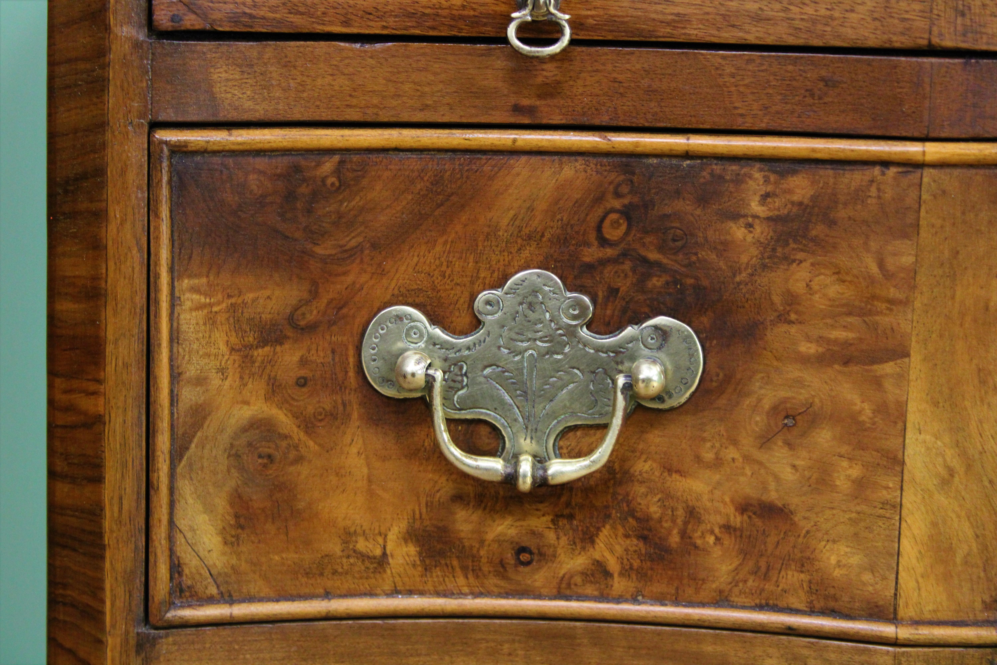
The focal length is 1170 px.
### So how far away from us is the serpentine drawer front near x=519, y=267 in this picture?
38 centimeters

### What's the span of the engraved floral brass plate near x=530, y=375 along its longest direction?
11 centimeters

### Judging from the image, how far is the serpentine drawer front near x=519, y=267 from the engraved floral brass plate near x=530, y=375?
3 centimeters

